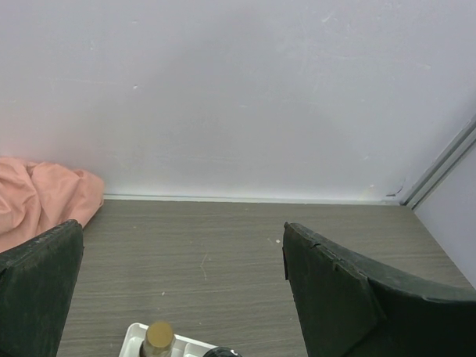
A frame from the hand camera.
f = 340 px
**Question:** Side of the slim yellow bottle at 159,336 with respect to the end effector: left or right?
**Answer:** left

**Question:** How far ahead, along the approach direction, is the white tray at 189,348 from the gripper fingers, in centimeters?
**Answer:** 5.1 cm

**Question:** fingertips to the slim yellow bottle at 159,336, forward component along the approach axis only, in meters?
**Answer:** 0.026 m

